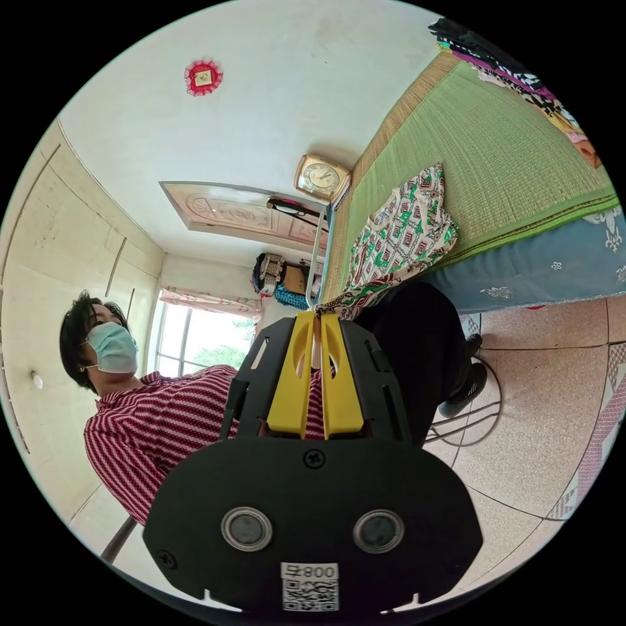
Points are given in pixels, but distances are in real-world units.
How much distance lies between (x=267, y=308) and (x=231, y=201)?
2.257m

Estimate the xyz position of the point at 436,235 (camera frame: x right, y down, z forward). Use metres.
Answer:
(0.296, -0.205, 0.372)

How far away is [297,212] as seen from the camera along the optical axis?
1.722 meters

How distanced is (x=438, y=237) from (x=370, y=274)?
1.209ft

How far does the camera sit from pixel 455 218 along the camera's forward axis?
328 mm

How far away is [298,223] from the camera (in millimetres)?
2167

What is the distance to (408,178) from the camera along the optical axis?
0.536m

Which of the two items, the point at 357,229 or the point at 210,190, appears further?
the point at 210,190

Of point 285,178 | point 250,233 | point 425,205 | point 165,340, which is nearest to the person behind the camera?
point 425,205

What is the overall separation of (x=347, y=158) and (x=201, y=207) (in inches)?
75.76

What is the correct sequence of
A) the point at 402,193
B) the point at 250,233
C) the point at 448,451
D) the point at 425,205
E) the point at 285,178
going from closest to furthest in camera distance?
the point at 425,205 < the point at 402,193 < the point at 448,451 < the point at 285,178 < the point at 250,233

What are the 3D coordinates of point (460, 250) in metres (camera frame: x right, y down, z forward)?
(0.313, -0.148, 0.315)

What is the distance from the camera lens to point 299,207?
1.693 meters

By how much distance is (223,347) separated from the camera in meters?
3.681

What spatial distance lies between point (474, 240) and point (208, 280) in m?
4.120

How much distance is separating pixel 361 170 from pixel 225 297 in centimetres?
333.0

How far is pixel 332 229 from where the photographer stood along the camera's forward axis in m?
1.492

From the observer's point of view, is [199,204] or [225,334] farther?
[225,334]

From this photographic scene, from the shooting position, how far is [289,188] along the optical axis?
1517 mm

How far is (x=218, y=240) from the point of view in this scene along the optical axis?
268.0 centimetres

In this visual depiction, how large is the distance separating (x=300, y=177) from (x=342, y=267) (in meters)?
0.942

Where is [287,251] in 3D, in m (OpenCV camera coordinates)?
(-0.468, -1.069, 2.813)

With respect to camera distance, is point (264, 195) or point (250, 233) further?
point (250, 233)
